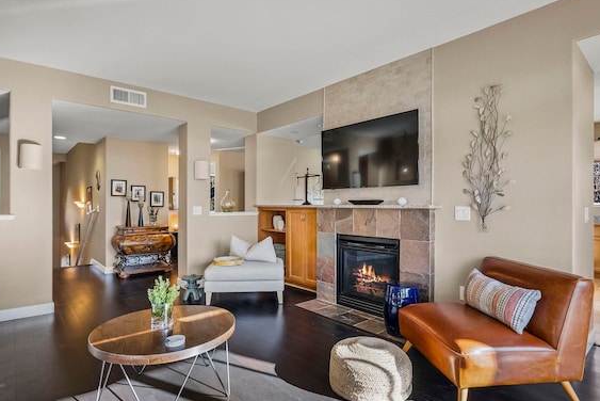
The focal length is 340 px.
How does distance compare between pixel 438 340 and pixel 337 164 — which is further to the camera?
pixel 337 164

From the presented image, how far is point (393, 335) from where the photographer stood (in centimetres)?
307

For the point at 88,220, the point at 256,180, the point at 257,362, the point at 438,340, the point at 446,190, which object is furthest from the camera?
the point at 88,220

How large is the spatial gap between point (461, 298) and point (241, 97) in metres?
3.77

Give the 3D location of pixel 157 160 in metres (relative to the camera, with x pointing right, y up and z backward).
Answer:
(-2.84, 0.79, -6.74)

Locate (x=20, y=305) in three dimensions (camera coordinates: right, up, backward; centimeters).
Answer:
(-299, -113, -366)

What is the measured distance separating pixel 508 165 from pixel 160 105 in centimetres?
420

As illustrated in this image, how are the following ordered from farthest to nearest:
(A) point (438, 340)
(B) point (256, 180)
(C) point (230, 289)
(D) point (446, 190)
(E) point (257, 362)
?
1. (B) point (256, 180)
2. (C) point (230, 289)
3. (D) point (446, 190)
4. (E) point (257, 362)
5. (A) point (438, 340)

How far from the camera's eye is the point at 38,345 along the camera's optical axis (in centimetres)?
293

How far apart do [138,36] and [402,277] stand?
3449 mm

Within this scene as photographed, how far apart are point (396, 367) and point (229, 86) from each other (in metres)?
3.75

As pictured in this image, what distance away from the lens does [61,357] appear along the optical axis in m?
2.69

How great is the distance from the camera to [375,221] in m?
3.74

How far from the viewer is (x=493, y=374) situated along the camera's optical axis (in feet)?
6.19

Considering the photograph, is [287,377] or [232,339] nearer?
[287,377]

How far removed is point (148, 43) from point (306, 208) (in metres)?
2.66

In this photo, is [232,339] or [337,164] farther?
[337,164]

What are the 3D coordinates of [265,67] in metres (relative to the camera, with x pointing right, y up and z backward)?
(-0.38, 1.49, -3.79)

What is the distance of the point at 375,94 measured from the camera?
3.86 meters

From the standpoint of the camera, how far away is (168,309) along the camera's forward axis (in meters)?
2.18

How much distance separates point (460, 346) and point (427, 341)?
30 cm

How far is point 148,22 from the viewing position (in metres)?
2.85

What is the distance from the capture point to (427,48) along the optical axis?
11.0 ft
